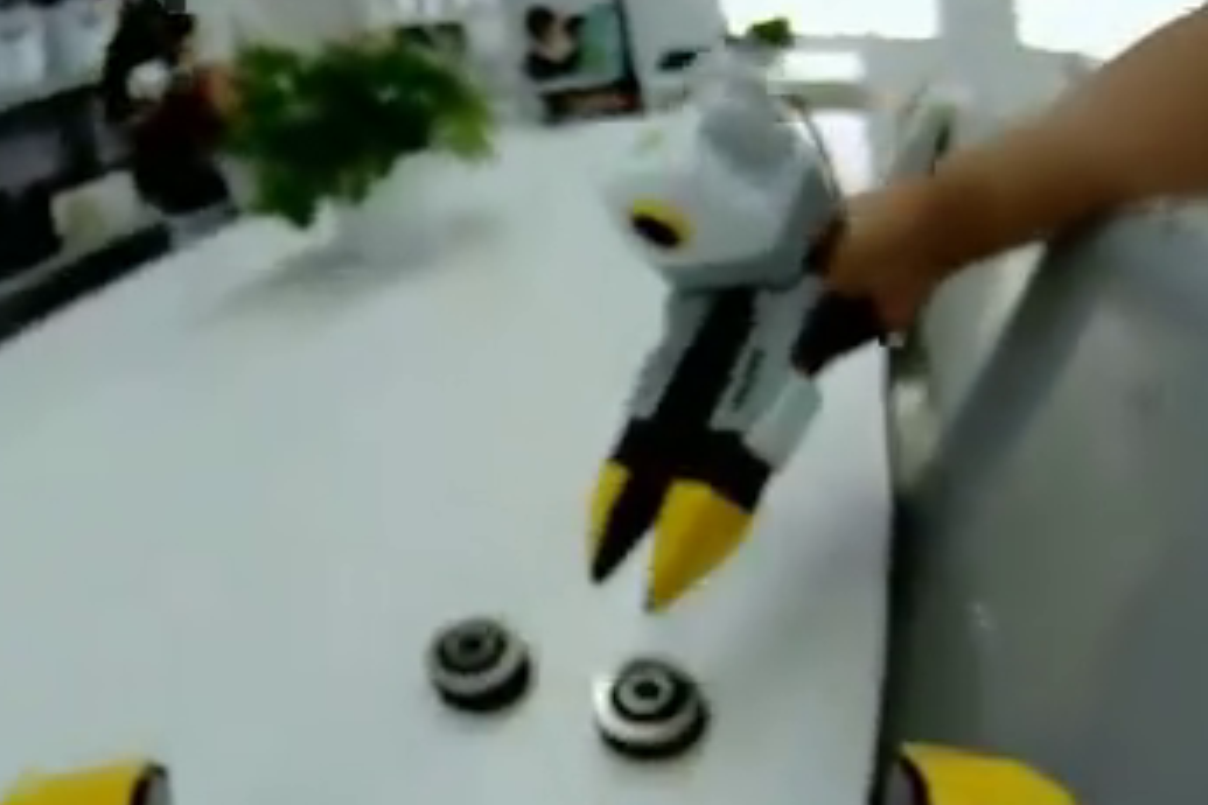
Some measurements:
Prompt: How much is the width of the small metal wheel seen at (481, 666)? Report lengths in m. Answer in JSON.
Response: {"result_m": 0.042}

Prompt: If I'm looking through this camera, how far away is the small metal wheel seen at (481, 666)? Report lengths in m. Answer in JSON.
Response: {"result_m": 0.293}

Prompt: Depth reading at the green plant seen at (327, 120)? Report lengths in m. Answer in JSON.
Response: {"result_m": 0.801}

